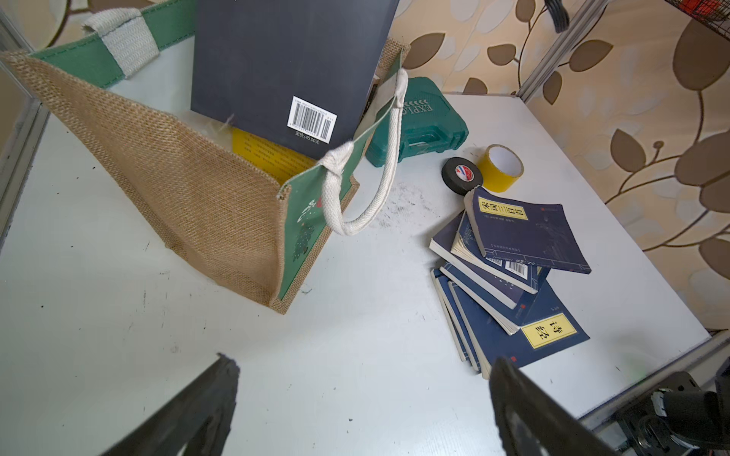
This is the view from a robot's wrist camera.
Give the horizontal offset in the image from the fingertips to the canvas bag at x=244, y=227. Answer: Roughly 89 millimetres to the left for the canvas bag at x=244, y=227.
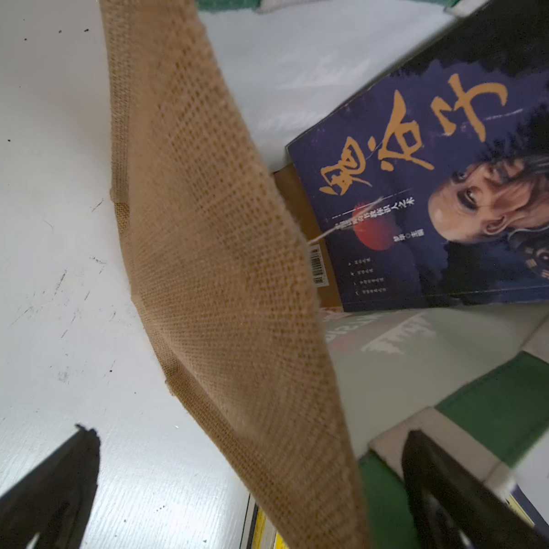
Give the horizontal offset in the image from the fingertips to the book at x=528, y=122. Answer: Roughly 129 millimetres to the right for the book at x=528, y=122.
